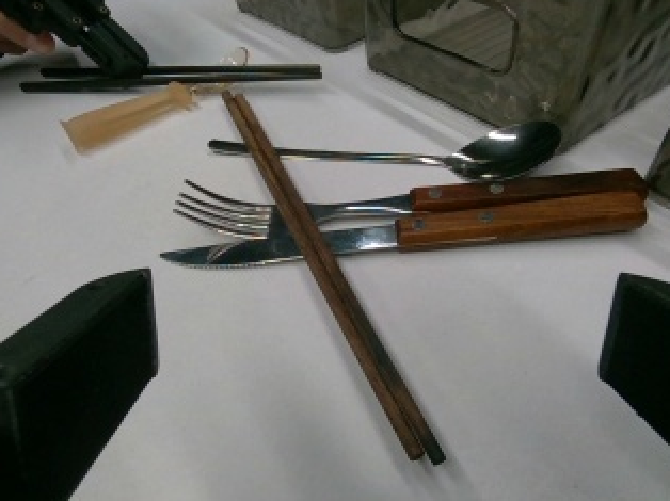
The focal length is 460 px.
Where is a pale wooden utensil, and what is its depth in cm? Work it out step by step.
Position in the image: (97, 126)
Edges: (70, 138), (189, 90)
Apparent size = sqrt((189 - 70)^2 + (138 - 90)^2) = 128 px
Physical size: about 7.8 cm
Distance from the camera = focal length * physical size / apparent size = 460 * 7.8 / 128 = 28.0 cm
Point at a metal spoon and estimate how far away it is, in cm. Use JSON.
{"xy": [515, 148], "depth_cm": 20.9}
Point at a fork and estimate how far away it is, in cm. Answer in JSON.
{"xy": [244, 220], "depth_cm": 21.9}
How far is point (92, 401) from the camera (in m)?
0.069
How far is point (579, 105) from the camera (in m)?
0.208
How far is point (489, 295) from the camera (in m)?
0.175
